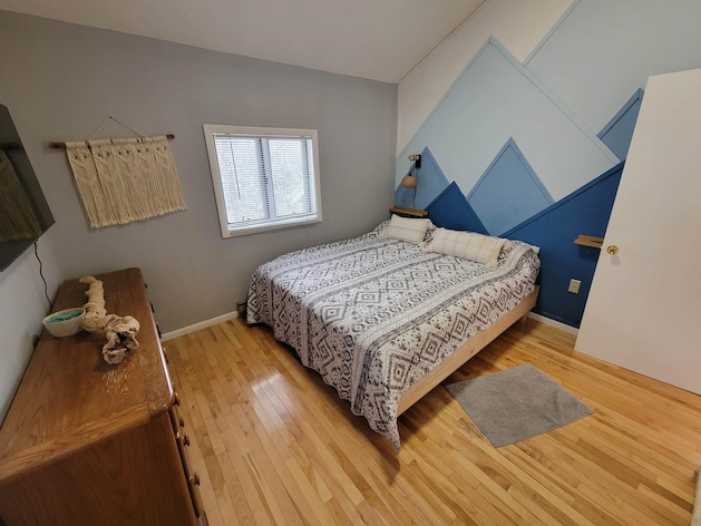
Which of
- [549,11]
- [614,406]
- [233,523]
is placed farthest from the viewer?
[549,11]

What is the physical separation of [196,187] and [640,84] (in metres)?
3.29

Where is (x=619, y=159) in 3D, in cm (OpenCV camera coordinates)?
(194, -74, 202)

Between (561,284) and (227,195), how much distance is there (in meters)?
3.06

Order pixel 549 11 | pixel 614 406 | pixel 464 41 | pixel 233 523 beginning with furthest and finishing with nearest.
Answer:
1. pixel 464 41
2. pixel 549 11
3. pixel 614 406
4. pixel 233 523

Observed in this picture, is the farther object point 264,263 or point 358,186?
point 358,186

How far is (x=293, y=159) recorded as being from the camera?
9.25 feet

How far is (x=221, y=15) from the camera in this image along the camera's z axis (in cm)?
191

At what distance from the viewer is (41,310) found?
1437mm

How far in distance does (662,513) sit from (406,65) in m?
3.77

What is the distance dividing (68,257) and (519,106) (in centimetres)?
365

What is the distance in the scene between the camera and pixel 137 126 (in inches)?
79.1

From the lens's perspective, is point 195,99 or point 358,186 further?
point 358,186

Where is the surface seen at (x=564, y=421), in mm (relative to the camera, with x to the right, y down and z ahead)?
(1248, 926, 1637)

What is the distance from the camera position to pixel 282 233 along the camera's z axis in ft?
9.50

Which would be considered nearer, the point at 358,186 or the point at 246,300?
the point at 246,300

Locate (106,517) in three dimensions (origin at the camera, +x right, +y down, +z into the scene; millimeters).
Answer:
(-695, 726, 814)

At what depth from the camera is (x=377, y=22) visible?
7.77 ft

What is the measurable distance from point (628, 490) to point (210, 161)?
127 inches

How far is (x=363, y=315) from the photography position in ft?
5.49

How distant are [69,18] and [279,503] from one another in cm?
289

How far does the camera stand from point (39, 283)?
4.92 ft

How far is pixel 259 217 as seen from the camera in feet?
9.08
